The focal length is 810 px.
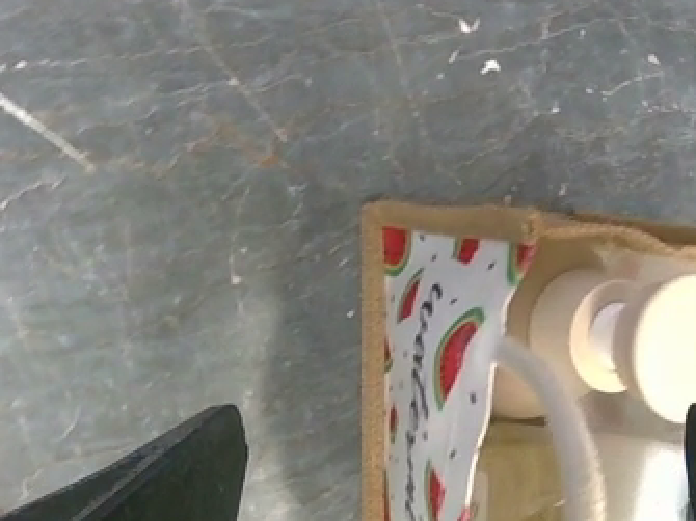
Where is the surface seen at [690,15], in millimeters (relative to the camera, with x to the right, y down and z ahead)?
(210, -151, 481)

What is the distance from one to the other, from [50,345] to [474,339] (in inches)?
7.79

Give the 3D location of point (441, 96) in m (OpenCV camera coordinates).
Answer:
(0.050, -0.087, 0.434)

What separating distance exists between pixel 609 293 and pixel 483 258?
5.3 cm

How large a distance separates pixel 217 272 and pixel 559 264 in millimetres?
173

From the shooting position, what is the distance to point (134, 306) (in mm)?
391

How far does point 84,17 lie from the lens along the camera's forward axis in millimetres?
382

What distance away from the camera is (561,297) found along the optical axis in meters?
0.287

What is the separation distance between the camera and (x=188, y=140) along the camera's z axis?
39.6 centimetres

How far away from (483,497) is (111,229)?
0.206 meters

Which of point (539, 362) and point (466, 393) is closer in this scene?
point (539, 362)

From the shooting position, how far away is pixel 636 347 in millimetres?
234

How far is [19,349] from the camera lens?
377mm

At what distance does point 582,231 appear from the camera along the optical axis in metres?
0.286

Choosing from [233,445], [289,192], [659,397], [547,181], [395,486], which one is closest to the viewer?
[233,445]

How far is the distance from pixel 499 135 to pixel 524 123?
0.057 ft

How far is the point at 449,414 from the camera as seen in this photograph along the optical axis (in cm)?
30.2

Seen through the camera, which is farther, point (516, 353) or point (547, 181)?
point (547, 181)

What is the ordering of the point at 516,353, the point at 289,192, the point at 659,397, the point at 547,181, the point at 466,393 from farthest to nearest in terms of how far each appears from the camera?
1. the point at 547,181
2. the point at 289,192
3. the point at 466,393
4. the point at 516,353
5. the point at 659,397

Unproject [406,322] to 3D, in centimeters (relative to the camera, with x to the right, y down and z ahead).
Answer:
(2.7, 2.9, 37.1)

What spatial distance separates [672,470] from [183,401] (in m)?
0.227

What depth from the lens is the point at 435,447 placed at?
1.026ft

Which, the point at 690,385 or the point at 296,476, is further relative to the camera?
the point at 296,476
